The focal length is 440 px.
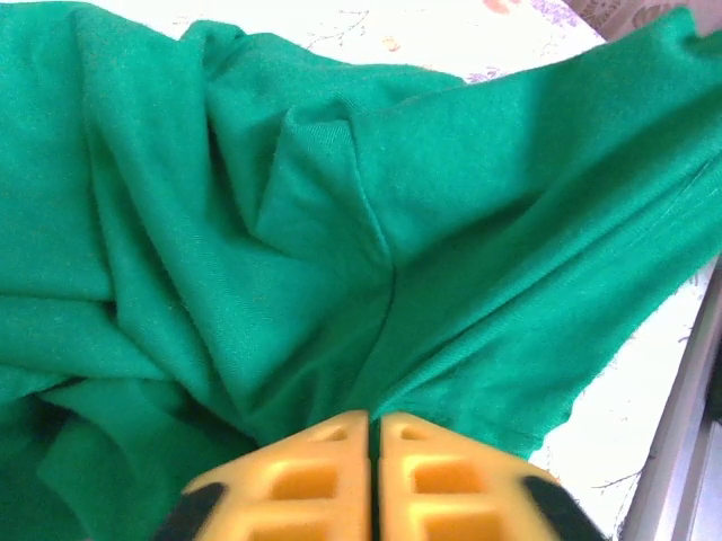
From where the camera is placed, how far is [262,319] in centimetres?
12.1

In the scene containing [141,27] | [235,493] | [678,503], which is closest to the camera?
[235,493]

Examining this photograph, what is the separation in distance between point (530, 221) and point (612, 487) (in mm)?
184

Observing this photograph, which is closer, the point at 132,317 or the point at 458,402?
the point at 458,402

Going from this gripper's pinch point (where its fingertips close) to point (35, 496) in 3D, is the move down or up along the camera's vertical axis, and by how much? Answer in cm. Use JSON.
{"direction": "down", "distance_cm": 2.6}

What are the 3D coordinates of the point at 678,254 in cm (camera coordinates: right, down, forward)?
(6.9, -0.4, 9.6)

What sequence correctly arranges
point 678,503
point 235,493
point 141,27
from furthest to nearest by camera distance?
point 678,503, point 141,27, point 235,493

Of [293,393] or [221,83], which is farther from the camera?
[221,83]

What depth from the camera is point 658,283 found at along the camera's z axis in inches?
3.84

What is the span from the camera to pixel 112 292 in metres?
0.12

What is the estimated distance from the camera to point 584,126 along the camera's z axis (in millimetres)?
103

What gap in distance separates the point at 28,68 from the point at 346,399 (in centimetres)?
15.4

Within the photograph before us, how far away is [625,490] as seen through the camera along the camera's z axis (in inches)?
8.62

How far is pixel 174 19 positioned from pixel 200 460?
247 millimetres

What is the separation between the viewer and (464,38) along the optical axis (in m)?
0.37

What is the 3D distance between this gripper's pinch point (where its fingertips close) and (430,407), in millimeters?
14

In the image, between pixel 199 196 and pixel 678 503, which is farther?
pixel 678 503

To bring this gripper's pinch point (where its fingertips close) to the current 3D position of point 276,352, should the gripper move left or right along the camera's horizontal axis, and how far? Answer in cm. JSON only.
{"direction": "left", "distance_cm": 2.6}

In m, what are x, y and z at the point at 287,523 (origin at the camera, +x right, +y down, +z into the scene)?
(-0.011, 0.034, 0.059)

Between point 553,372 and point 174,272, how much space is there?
101 millimetres

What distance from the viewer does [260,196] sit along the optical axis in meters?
0.12

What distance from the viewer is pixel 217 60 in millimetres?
165

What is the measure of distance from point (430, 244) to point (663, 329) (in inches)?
10.07

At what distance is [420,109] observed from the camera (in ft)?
0.38

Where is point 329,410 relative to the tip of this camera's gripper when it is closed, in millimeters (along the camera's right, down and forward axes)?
(-10, 0, 15)

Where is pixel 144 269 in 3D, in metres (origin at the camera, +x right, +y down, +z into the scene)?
(-0.063, 0.000, 0.126)

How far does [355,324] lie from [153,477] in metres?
0.07
